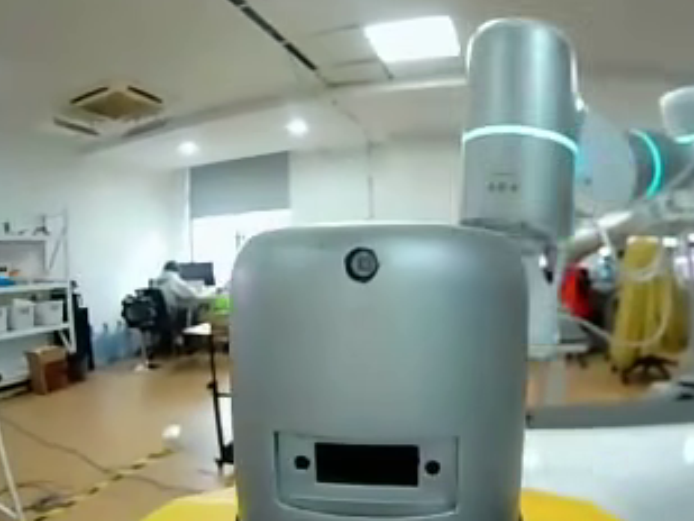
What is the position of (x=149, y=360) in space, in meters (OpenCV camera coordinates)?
(-2.194, 1.066, 4.849)

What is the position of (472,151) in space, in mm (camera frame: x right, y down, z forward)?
(98, -87, 361)

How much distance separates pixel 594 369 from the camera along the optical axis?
3603 mm

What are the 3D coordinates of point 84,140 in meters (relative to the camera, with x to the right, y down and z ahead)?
(-2.952, -1.367, 4.631)

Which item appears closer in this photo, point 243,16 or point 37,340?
point 243,16

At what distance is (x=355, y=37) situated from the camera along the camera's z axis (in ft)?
10.269

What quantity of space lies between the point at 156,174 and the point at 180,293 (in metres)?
1.690

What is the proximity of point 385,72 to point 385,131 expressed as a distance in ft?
4.118

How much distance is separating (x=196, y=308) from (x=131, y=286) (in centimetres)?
96.3

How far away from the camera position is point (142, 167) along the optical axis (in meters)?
5.409

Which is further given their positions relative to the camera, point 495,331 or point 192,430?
point 192,430

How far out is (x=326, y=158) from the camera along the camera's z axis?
5.315m

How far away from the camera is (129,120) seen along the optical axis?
4278 mm

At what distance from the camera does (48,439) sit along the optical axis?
250.1 cm

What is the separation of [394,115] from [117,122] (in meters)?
2.816

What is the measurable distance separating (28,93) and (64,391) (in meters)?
2.588

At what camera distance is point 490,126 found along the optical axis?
0.349 m

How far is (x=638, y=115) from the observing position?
4.025 metres

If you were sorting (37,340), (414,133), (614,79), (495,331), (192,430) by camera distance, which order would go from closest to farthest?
(495,331) → (192,430) → (614,79) → (37,340) → (414,133)

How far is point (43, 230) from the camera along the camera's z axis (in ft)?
13.876

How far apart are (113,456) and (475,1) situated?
348.1 cm

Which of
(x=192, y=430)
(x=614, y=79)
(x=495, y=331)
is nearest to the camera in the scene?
(x=495, y=331)

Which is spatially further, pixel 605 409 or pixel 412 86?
pixel 412 86
